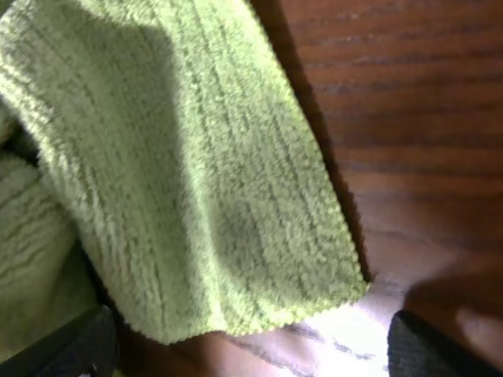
Input: How far is the green cloth at (92, 122) from the end effector fingertips? In cm, please. Number only.
Output: 8.1
